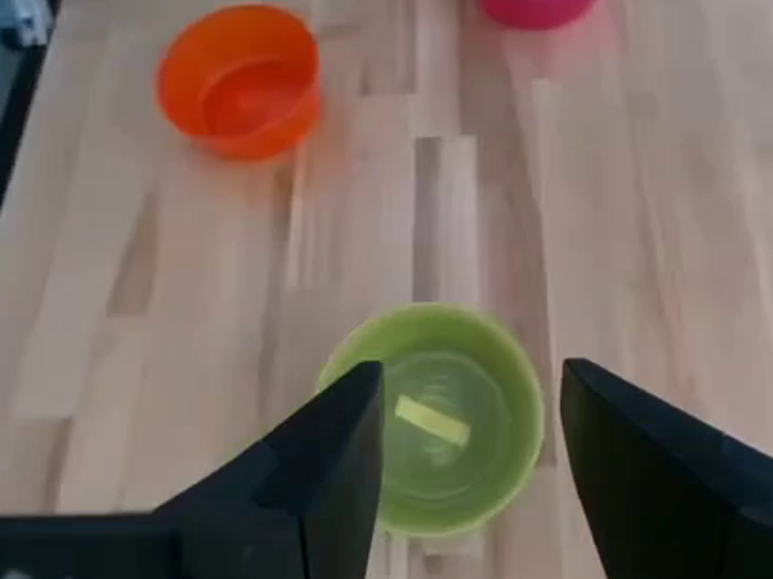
How far is the green bowl at (462, 390) from where the fingertips are (mm)? Return JSON. Answer: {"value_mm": 243}
